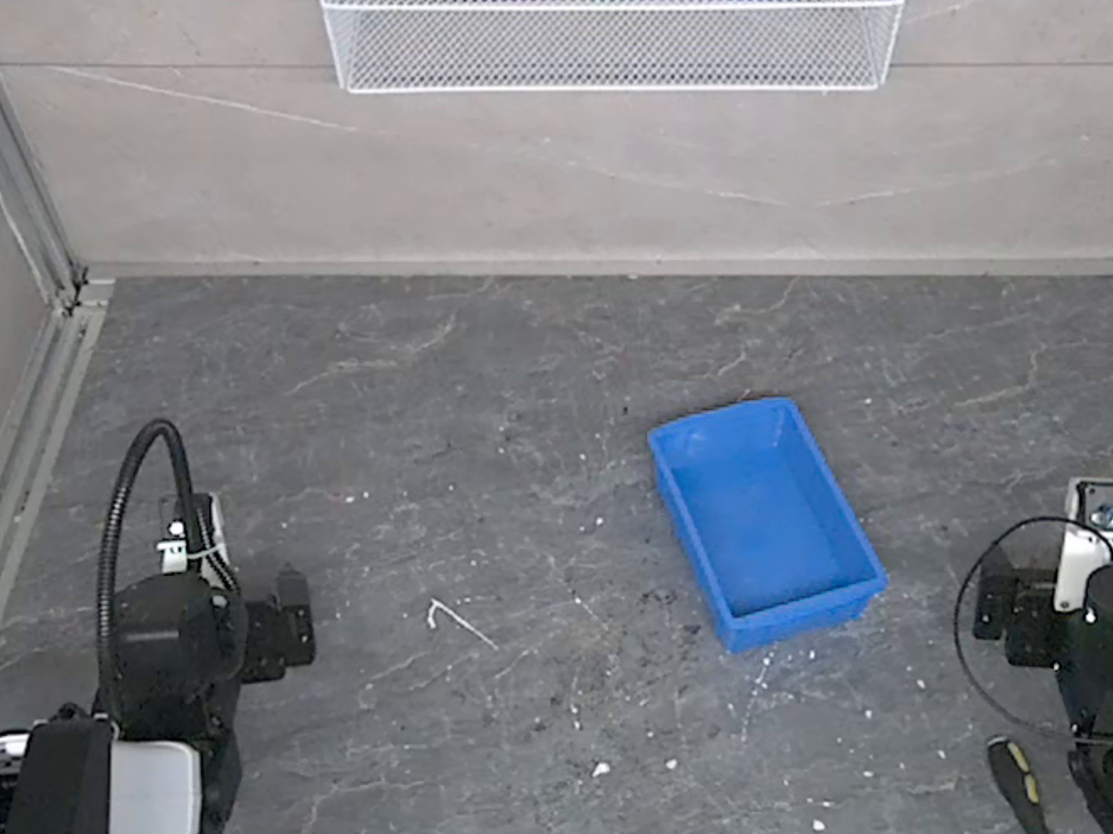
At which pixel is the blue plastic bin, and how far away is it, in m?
(769, 530), 1.007 m
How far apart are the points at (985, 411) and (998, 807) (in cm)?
37.4
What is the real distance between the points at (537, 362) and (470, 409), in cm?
8.1
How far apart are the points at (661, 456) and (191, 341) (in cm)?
48.1
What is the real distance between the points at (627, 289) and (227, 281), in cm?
39.9
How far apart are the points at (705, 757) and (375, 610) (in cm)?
28.6
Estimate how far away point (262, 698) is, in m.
0.952
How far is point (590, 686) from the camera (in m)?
0.947
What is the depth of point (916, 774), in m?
0.910
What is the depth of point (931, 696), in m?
0.947
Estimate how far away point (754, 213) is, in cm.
122.4
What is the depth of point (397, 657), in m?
0.967
